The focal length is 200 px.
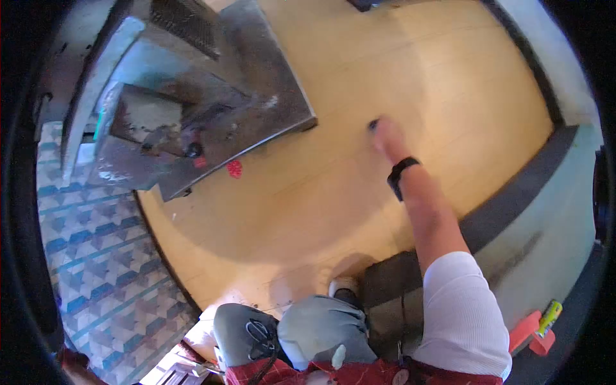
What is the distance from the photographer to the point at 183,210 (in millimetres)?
660

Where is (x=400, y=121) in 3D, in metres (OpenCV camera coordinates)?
(0.254, -0.201, 0.480)

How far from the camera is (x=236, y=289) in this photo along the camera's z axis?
669 millimetres

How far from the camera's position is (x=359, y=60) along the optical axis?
46.1 cm

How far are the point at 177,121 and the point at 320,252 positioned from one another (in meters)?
0.511

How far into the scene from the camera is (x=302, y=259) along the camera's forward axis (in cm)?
59.6

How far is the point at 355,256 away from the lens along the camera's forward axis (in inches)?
22.17

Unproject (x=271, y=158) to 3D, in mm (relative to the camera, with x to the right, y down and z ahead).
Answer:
(-112, -106, 573)

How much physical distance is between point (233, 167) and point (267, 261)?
12.79 inches

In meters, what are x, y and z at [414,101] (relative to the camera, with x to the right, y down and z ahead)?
(0.301, -0.265, 0.457)

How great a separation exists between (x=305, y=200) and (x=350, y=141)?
0.687 ft

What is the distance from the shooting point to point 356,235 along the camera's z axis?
1.808ft

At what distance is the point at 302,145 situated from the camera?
55.8 cm

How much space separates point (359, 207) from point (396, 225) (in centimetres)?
12.4

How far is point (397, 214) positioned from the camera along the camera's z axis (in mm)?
521

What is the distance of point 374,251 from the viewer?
548 mm

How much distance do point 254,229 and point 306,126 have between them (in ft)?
1.166
